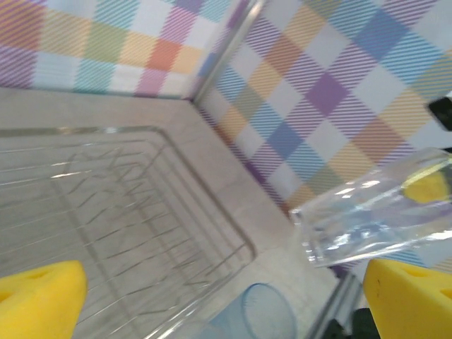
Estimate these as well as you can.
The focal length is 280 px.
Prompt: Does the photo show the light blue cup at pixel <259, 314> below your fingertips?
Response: yes

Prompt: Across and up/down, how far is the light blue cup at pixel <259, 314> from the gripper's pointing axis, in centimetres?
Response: 5 centimetres to the right / 23 centimetres down

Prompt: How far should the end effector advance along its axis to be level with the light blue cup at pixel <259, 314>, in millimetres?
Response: 156 millimetres

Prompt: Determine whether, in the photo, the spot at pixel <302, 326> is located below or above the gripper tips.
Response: below

